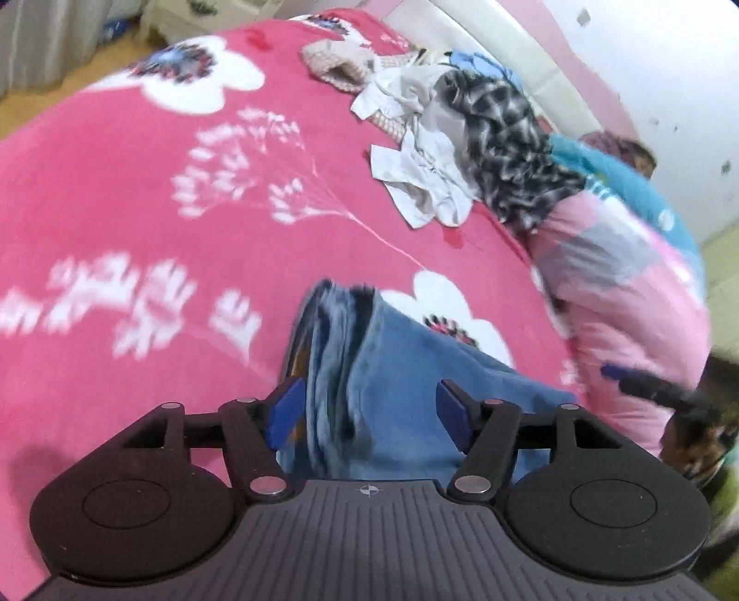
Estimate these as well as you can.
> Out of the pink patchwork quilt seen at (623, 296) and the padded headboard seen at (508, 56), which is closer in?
pink patchwork quilt
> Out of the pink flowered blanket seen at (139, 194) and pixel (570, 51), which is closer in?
pink flowered blanket seen at (139, 194)
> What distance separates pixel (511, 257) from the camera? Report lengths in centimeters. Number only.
63.2
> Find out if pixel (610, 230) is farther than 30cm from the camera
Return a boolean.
true
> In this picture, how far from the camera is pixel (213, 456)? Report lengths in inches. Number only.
6.8
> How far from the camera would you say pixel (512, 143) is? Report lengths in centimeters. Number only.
58.7
